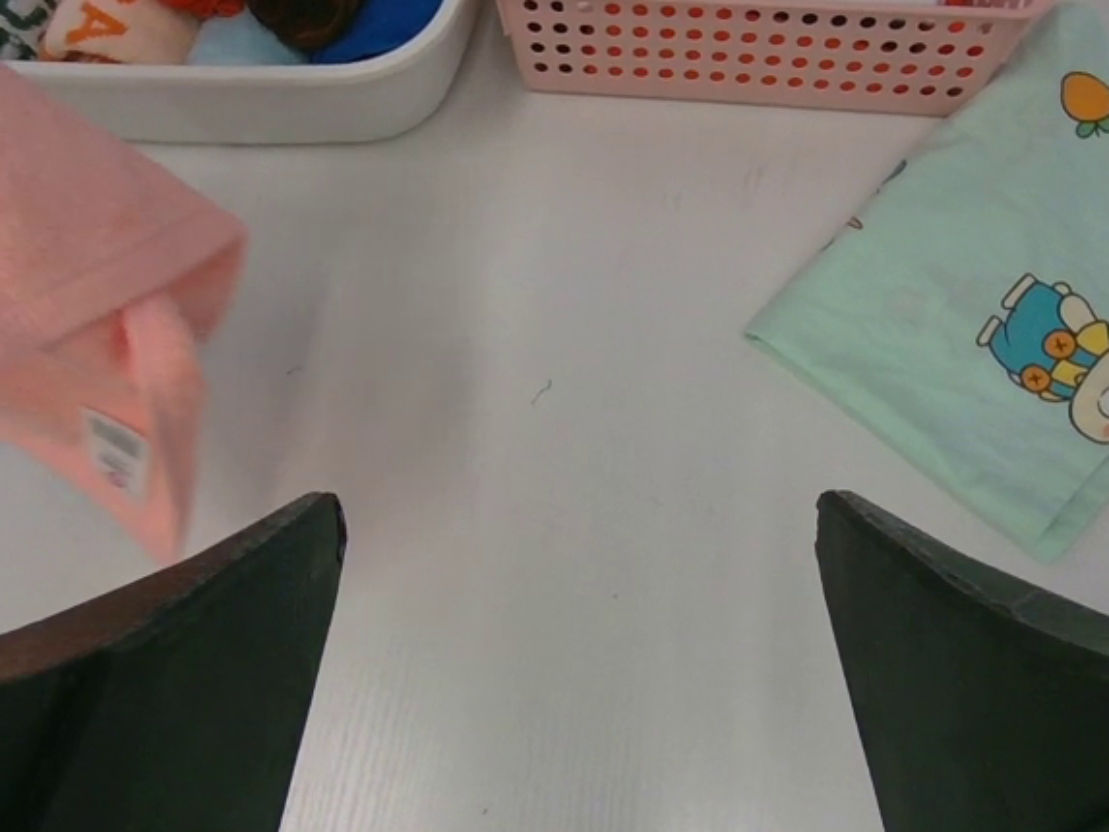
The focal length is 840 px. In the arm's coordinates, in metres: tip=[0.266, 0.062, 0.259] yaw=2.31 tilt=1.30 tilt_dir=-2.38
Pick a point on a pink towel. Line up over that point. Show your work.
Pink towel: pixel (4, 266)
Where the gripper would land: (615, 670)
Gap right in the image ≈ -0.161 m
Gap up in the image ≈ 0.085 m
Image right, in the arm's axes = (cos(yaw), sin(yaw)) = (cos(2.31), sin(2.31)) = (-0.674, 0.739)
Image up, in the arm's axes = (-sin(yaw), cos(yaw)) = (-0.739, -0.674)
Move = gap right · image right + gap up · image up = -0.161 · (-0.674, 0.739) + 0.085 · (-0.739, -0.674) = (0.046, -0.176) m
Goal = tip + move = (0.266, 0.062) + (0.046, -0.176) = (0.312, -0.114) m
Length of the move = √(0.046² + (-0.176)²) = 0.182 m
Already lined up (within 0.02 m)? 0.182 ≥ 0.02, so no
